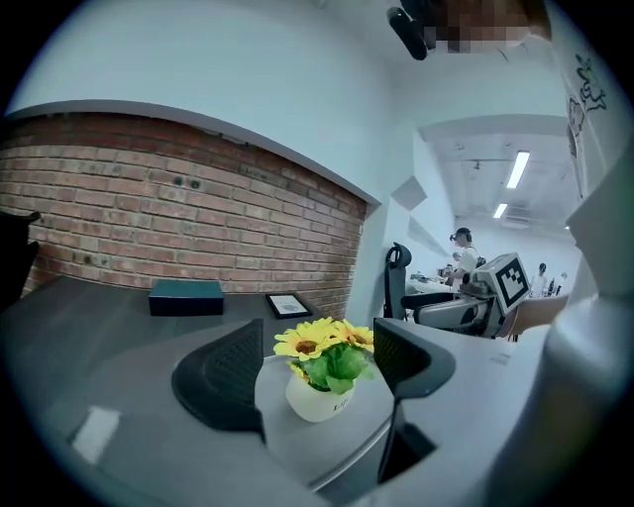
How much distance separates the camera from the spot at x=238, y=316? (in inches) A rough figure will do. 18in
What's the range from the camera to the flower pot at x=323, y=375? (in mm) 180mm
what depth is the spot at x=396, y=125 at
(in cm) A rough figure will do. 90cm
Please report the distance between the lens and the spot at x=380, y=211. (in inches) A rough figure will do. 39in
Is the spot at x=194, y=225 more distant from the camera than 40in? Nope
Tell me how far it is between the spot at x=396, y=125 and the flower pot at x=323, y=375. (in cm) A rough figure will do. 153cm
